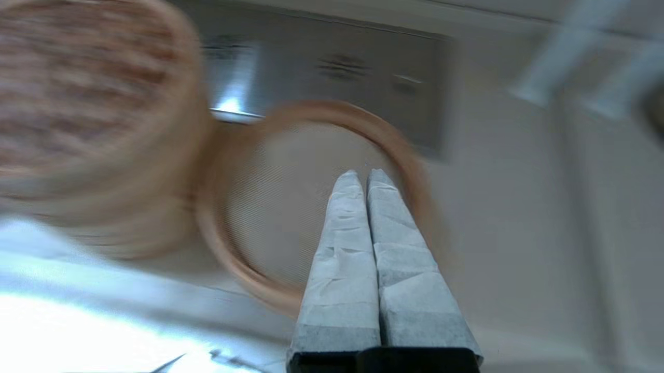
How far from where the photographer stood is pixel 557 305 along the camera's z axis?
506 millimetres

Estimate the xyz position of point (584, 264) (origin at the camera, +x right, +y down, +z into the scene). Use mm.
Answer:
(405, 123, 535)

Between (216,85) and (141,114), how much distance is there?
1.344 ft

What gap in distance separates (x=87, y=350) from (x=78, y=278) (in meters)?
0.11

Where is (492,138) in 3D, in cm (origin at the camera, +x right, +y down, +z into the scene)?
(31.1, -9.7, 65.3)

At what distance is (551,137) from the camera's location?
25.80 inches

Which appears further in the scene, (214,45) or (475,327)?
(214,45)

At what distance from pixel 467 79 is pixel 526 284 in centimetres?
43.9

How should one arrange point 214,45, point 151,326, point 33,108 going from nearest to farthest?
point 33,108, point 151,326, point 214,45

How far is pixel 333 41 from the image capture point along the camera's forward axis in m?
0.78

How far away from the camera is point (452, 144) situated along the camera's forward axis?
0.65 meters

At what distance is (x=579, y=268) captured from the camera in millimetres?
533

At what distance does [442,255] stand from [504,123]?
318 mm

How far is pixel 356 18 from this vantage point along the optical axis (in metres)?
0.81

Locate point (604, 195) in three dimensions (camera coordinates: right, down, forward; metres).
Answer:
(0.471, 0.013, 0.577)

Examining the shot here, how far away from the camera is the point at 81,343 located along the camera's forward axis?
470 millimetres

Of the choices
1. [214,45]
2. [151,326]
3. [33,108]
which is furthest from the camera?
[214,45]

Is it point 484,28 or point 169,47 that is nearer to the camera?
point 169,47

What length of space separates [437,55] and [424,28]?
8.5 centimetres

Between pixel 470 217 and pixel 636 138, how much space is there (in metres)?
0.40

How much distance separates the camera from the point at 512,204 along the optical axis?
585 millimetres

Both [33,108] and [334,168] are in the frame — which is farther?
[334,168]

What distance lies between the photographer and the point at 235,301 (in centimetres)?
49.3
